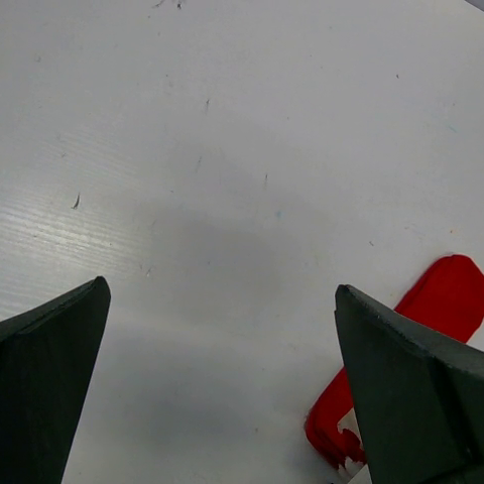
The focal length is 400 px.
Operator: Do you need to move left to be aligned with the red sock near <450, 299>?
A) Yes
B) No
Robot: B
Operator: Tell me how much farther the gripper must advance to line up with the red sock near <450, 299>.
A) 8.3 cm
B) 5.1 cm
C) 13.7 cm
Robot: C
